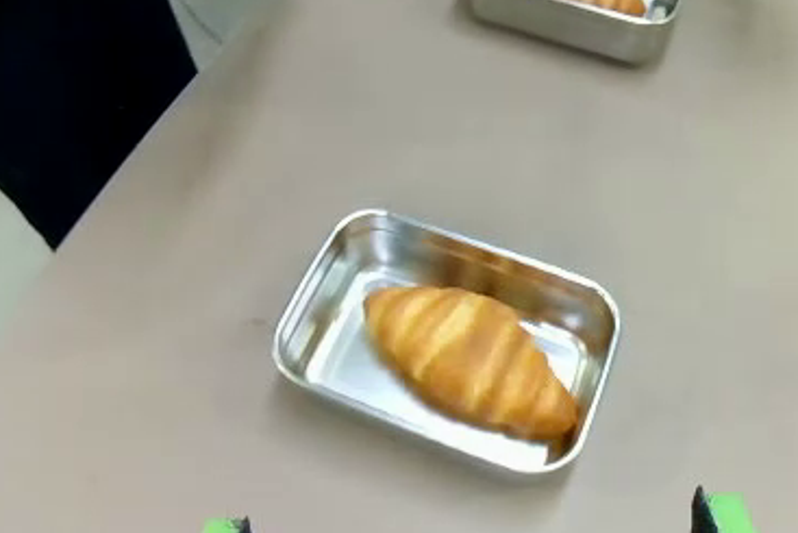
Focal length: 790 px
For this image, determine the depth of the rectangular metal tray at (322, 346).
49.6 centimeters
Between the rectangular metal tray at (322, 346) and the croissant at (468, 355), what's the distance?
10.0 centimeters
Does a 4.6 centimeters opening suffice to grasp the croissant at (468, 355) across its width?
No
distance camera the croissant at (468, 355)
45.7 centimeters
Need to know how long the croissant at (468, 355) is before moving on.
11.7 centimeters
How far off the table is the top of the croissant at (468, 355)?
4.4 centimeters
